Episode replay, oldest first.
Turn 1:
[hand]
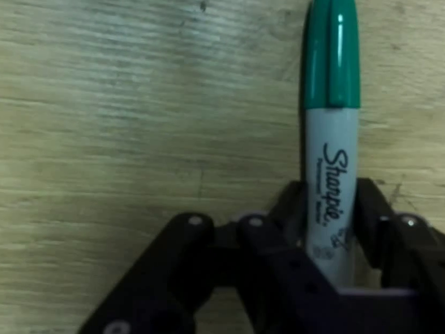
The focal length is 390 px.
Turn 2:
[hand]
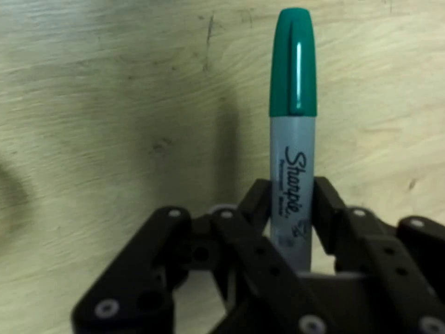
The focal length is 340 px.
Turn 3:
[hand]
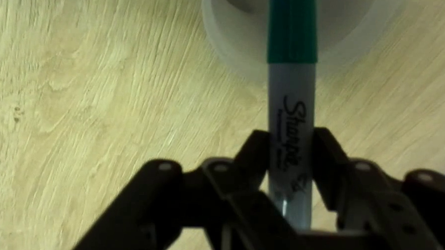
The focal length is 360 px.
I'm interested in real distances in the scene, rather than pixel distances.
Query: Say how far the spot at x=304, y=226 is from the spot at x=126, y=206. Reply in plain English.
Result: The actual distance between the spot at x=304, y=226 and the spot at x=126, y=206 is close to 4.8cm.
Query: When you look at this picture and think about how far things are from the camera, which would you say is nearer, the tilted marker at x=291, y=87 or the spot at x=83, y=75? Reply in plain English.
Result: From the camera's viewpoint, the closer of the tilted marker at x=291, y=87 and the spot at x=83, y=75 is the tilted marker at x=291, y=87.
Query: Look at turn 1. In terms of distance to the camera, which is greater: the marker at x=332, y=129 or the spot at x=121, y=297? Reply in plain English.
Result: From the camera's viewpoint, the farther of the marker at x=332, y=129 and the spot at x=121, y=297 is the marker at x=332, y=129.
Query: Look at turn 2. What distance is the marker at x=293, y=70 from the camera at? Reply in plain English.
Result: The z-distance from the camera to the marker at x=293, y=70 is 14.9cm.
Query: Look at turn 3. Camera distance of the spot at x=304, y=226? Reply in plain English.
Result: From where the picture was taken, the spot at x=304, y=226 is about 9.1cm away.
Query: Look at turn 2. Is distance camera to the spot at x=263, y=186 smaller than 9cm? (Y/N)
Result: N
